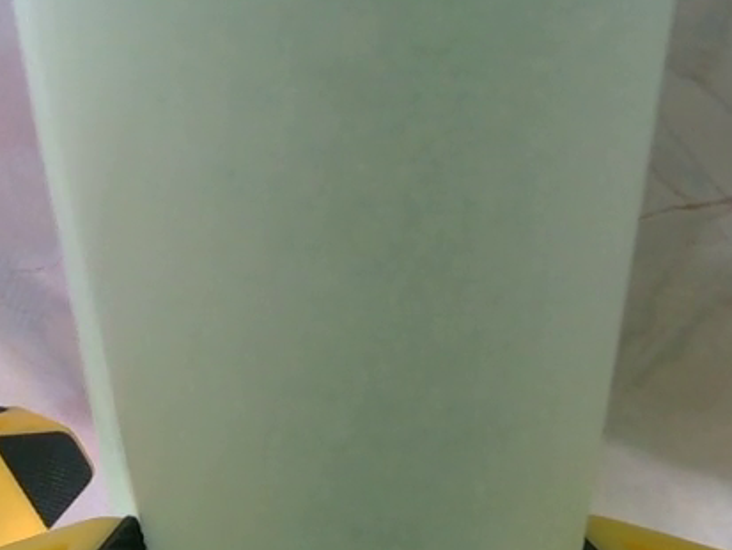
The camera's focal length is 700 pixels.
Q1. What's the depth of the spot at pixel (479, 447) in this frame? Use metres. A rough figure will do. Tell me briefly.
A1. Close to 0.07 metres.

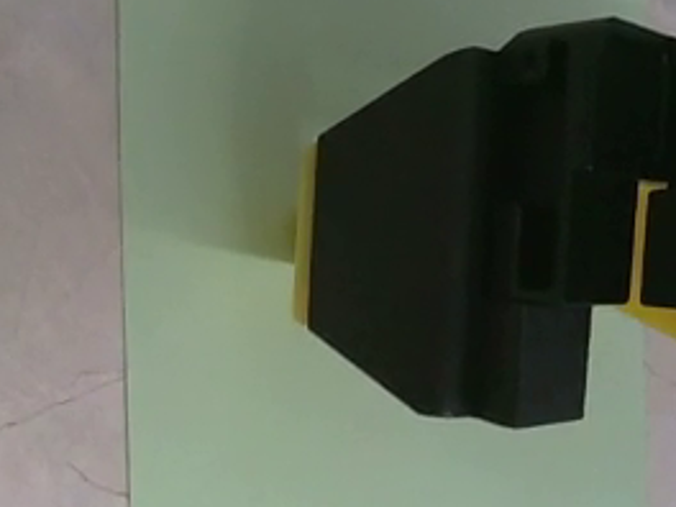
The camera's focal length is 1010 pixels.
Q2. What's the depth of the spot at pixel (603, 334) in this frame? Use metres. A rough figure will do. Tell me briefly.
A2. Close to 0.32 metres.

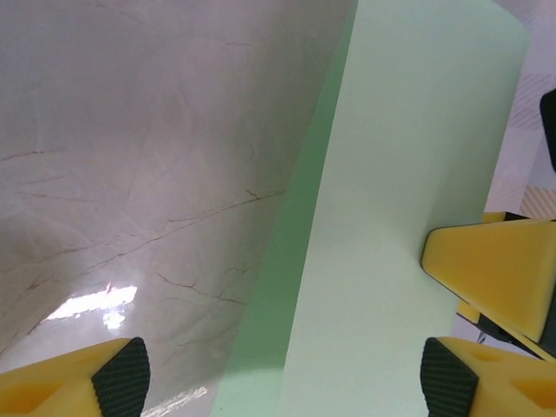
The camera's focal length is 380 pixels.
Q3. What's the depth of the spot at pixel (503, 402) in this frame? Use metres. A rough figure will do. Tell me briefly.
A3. Close to 0.06 metres.

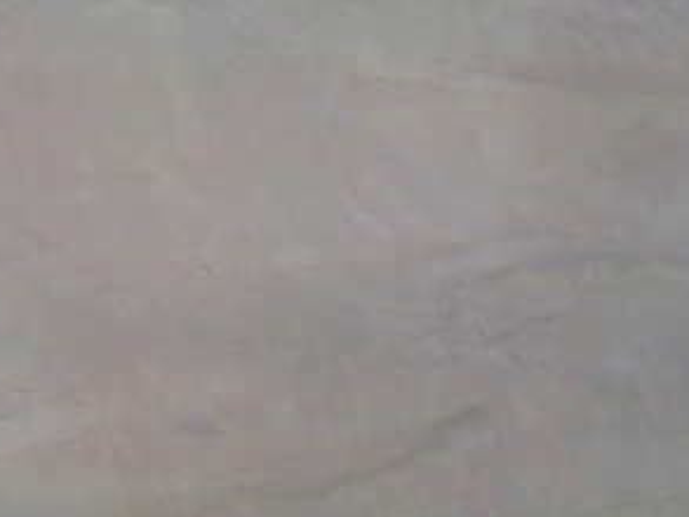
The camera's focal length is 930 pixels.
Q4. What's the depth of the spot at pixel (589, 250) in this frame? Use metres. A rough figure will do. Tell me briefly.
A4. Close to 0.29 metres.

